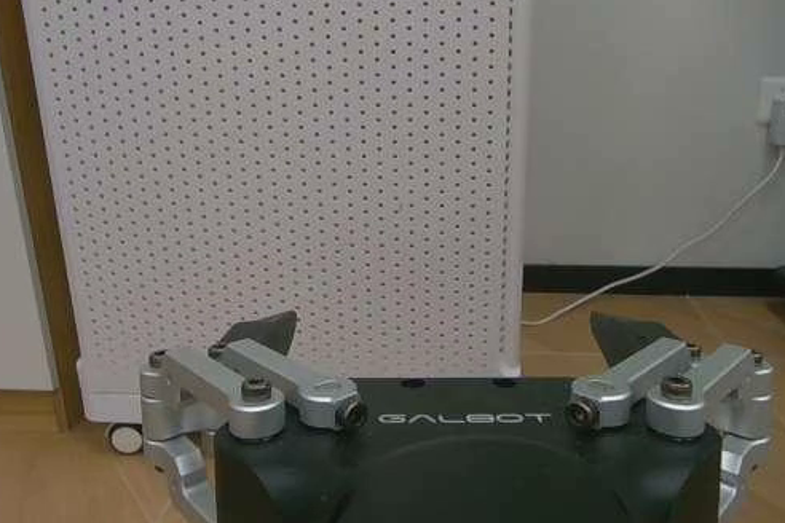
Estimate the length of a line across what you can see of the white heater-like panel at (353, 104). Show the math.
Real size ~ 54.1 cm
Endpoints: (40, 104), (524, 104)
Apparent size = 524 - 40 = 484 px
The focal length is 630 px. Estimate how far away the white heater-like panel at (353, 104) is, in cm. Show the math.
Distance from the camera = focal length * real size / apparent size = 630 * 54.1 / 484 = 70.4 cm
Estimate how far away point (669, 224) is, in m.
1.229
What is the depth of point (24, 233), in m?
0.780
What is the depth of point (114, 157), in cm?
71.7
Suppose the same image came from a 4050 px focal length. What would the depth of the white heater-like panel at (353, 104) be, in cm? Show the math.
Distance from the camera = focal length * real size / apparent size = 4050 * 54.1 / 484 = 452.7 cm
